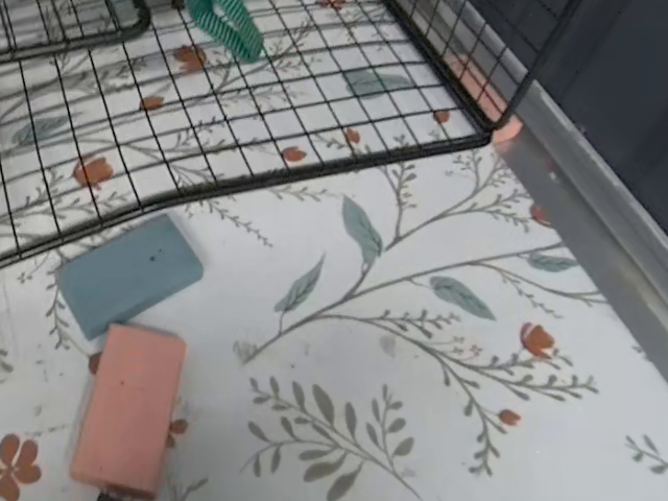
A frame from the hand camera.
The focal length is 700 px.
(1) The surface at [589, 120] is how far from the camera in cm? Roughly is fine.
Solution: 38 centimetres
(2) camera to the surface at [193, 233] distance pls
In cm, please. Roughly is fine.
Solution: 25 centimetres
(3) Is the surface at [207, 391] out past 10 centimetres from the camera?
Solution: yes
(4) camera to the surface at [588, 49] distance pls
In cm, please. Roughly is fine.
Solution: 37 centimetres
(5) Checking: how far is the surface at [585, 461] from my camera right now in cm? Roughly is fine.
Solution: 24 centimetres
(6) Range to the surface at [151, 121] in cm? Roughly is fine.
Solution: 27 centimetres
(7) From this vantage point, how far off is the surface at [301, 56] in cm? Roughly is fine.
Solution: 31 centimetres
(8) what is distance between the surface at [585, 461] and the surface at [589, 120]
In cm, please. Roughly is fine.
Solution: 19 centimetres
